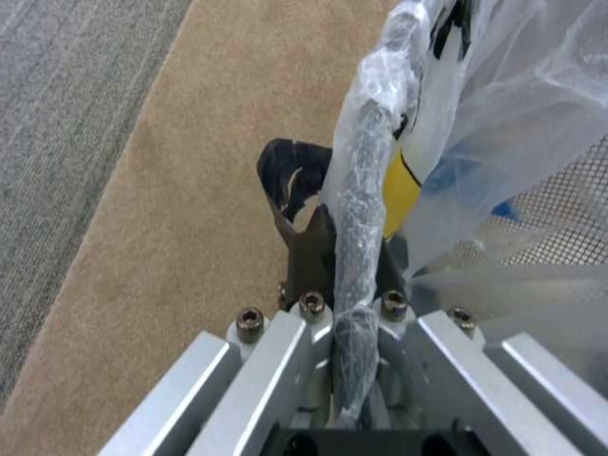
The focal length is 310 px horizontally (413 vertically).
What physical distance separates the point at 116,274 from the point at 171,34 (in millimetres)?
333

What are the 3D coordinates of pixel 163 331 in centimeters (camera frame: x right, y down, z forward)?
(-17.6, 9.3, 38.3)

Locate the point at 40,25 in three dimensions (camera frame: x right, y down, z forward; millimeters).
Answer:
(-445, -260, 513)

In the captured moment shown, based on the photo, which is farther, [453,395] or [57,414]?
[57,414]

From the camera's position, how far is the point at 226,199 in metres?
0.449

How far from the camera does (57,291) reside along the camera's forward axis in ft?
1.270

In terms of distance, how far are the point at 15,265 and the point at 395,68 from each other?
0.495 metres

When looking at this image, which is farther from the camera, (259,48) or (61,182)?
(259,48)

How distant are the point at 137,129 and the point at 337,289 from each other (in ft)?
1.540

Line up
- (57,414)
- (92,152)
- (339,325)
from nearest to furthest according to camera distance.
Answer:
(339,325) → (57,414) → (92,152)

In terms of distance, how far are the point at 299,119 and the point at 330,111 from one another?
2.23 inches

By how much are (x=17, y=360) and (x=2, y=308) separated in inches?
2.16

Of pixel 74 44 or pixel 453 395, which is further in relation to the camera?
pixel 74 44

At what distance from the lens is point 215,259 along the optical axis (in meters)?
0.419

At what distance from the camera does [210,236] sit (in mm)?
428

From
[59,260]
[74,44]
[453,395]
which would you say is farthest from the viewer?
[74,44]

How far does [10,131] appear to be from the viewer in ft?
1.464

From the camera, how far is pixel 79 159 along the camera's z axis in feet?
1.459

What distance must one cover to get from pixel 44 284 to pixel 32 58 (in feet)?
0.981

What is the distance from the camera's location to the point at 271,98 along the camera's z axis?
517 mm

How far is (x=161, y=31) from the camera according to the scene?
0.538m

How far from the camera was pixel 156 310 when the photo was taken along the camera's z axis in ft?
1.277

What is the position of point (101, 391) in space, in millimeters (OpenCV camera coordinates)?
(-237, 139, 355)
